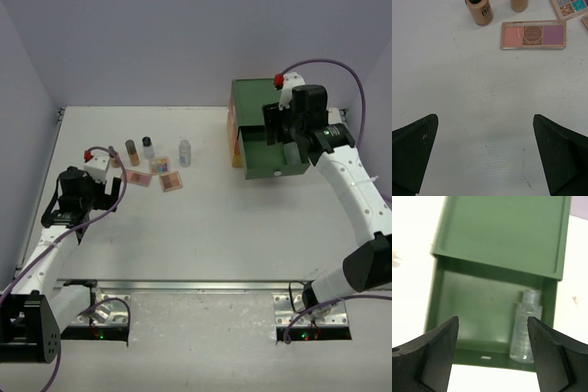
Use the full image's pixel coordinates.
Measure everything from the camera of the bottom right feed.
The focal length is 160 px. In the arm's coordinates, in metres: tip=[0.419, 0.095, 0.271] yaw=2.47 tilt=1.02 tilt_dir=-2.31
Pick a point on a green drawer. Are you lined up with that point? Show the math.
Green drawer: pixel (472, 312)
Spot straight below the gripper: (485, 321)
Offset right in the picture ≈ -0.023 m
Offset up in the picture ≈ 0.016 m
Picture right, in the arm's axes = (cos(yaw), sin(yaw)) = (cos(2.47), sin(2.47)) = (-0.783, 0.622)
Picture up, in the arm's axes = (-sin(yaw), cos(yaw)) = (-0.622, -0.783)
Move = offset right × picture right + offset up × picture up = -0.023 × (-0.783, 0.622) + 0.016 × (-0.622, -0.783) = (0.008, -0.027) m
Target = tip + move = (0.419, 0.095) + (0.008, -0.027) = (0.427, 0.068) m
Length of the move = √(0.008² + (-0.027)²) = 0.028 m
Lined up (within 0.02 m)? 0.028 ≥ 0.02, so no
